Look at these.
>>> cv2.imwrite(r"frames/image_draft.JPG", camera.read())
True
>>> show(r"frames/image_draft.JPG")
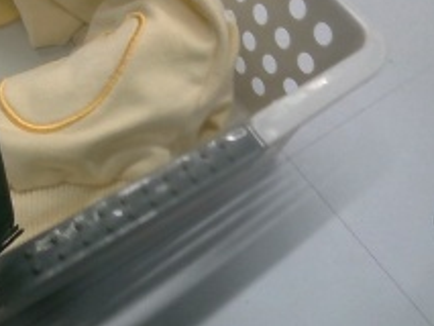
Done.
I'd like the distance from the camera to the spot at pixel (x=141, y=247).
7.5 inches.
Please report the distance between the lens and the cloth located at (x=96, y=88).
5.8 inches.
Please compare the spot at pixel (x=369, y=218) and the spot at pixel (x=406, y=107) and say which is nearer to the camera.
The spot at pixel (x=369, y=218).
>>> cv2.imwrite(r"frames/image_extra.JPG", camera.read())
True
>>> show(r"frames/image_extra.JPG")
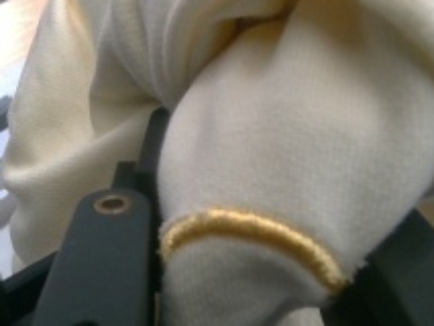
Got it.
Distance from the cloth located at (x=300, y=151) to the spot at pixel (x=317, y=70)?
0.5 inches.
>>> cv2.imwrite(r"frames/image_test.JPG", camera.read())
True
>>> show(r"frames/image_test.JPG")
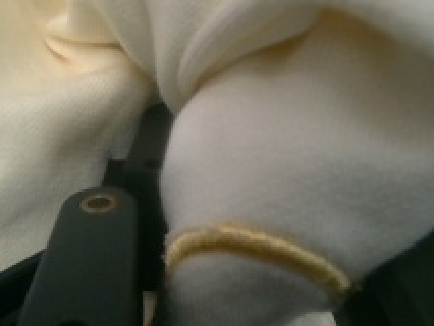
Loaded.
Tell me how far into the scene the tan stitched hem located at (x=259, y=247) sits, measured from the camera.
2.6 inches.
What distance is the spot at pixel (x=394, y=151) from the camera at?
2.5 inches.
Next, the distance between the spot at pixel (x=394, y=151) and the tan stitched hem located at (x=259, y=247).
0.9 inches.
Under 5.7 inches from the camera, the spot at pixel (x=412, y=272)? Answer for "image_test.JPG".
Yes.
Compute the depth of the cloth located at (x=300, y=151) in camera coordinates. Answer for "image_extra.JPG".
2.5 inches.
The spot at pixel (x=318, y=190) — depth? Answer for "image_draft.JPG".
8.7 inches.
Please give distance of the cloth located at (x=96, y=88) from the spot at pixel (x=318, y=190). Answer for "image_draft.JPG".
4.8 inches.
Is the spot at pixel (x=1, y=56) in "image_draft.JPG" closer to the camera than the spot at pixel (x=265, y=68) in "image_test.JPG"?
No.
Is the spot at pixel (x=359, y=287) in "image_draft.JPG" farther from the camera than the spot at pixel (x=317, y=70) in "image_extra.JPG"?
Yes.
